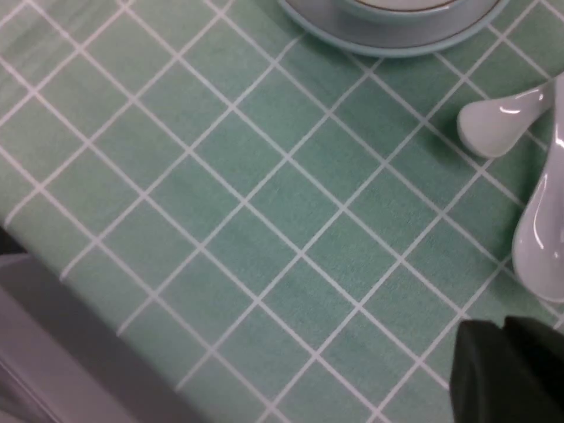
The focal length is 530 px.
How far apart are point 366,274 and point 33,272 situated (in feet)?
1.543

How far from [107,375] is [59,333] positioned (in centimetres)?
7.2

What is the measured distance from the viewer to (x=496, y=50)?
0.349 metres

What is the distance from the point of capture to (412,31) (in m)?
0.330

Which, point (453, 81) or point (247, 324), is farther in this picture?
point (453, 81)

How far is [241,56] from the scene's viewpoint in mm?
346

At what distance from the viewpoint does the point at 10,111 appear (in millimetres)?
339

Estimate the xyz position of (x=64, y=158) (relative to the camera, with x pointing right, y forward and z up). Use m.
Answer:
(-0.132, 0.334, 0.032)

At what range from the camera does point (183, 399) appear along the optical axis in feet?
1.020

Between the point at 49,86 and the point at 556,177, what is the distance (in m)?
0.317

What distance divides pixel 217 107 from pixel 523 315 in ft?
0.763

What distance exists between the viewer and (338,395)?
312 millimetres

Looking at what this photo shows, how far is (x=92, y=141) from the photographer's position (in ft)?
1.103

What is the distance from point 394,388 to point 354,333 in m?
0.040

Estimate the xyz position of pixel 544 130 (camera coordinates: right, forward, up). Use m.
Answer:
(0.170, 0.340, 0.053)

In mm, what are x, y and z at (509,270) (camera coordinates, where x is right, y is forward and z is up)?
(141, 325, -37)

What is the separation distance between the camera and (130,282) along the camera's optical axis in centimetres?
32.2

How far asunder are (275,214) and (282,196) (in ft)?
0.040

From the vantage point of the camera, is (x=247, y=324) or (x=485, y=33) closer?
(x=247, y=324)

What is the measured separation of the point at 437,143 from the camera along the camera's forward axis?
33.8 centimetres
